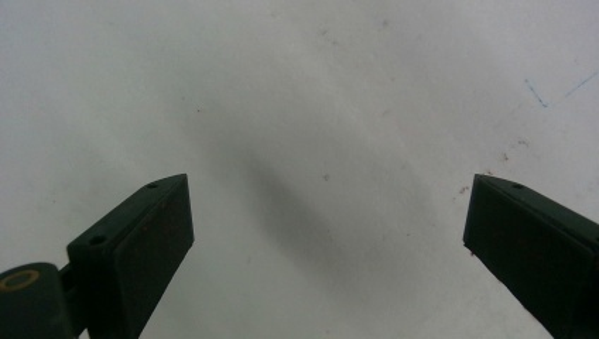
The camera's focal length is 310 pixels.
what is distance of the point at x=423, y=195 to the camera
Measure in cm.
around 12.9 cm

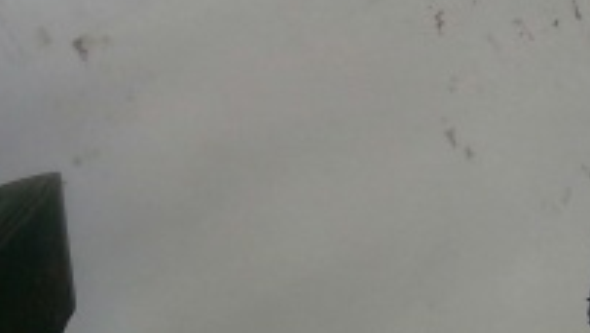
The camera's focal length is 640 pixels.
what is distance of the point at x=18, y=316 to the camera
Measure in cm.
around 7.8 cm

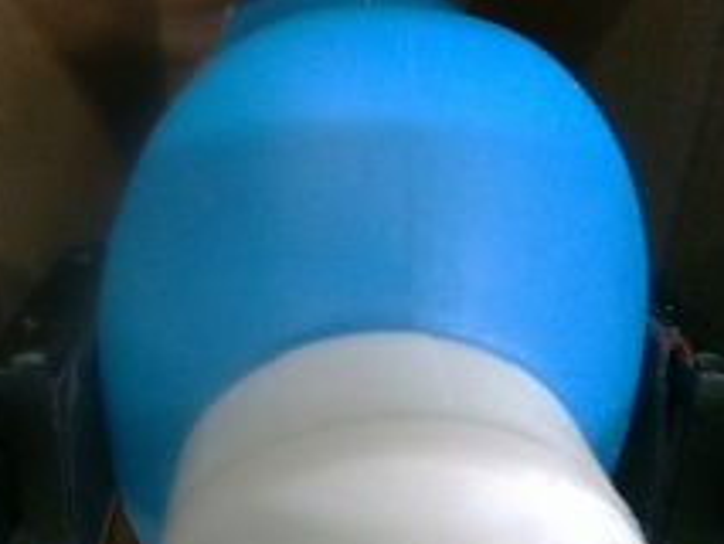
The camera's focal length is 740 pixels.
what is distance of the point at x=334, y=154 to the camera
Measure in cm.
around 6.7 cm

